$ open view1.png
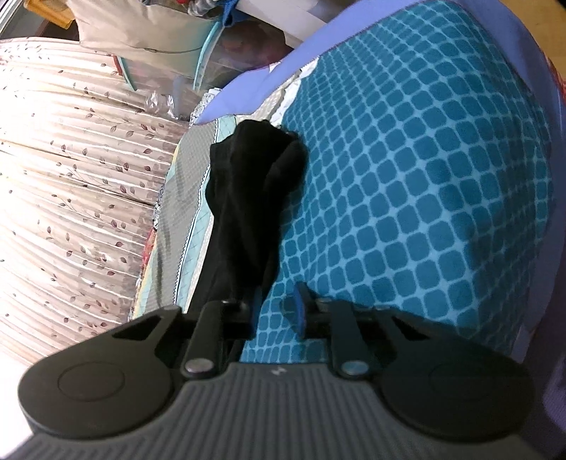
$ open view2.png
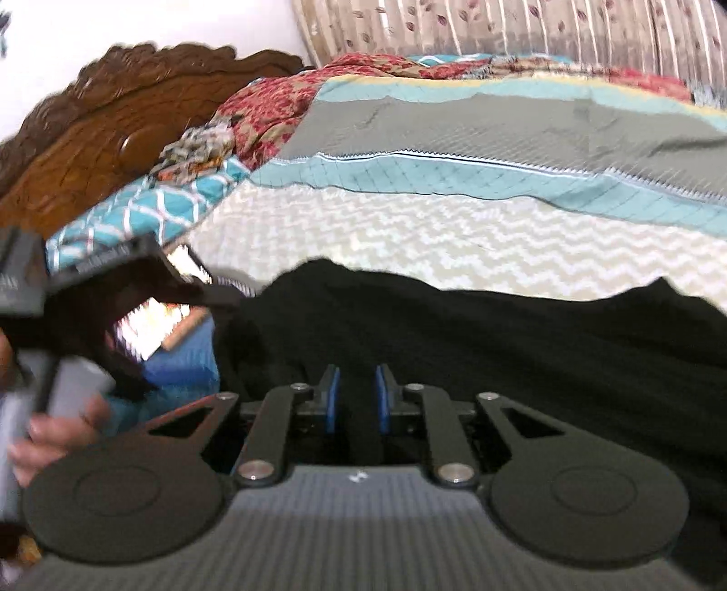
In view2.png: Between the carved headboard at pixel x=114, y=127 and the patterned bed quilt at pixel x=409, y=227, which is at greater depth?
carved headboard
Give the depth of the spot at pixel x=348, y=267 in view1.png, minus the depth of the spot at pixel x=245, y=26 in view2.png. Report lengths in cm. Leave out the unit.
-91.1
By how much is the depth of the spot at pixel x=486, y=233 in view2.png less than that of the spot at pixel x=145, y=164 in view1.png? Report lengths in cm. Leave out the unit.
87.0
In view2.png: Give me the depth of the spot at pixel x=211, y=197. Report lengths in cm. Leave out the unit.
75.5
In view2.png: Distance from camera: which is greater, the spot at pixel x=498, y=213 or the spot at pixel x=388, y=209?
spot at pixel x=388, y=209
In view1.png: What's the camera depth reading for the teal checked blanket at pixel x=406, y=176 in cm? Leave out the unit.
11.5
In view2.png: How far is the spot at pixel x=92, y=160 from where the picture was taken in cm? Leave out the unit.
72.2
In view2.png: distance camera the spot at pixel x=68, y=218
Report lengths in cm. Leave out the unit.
70.4
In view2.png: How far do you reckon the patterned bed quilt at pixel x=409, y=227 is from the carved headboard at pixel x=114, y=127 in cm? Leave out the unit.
94.9
